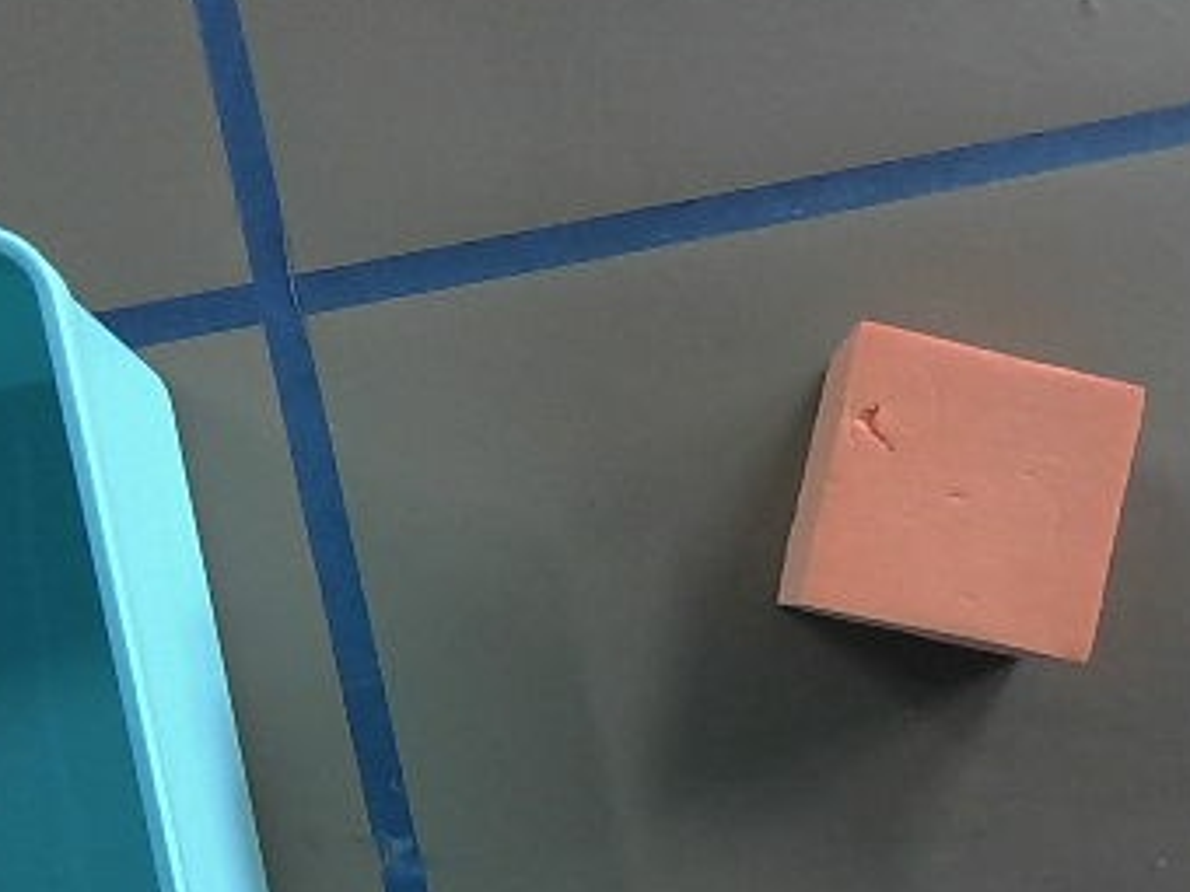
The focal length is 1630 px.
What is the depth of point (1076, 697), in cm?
40.1
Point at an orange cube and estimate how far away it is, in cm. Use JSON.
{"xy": [964, 470], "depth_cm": 33.9}
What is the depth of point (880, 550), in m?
0.34
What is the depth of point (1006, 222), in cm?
39.8
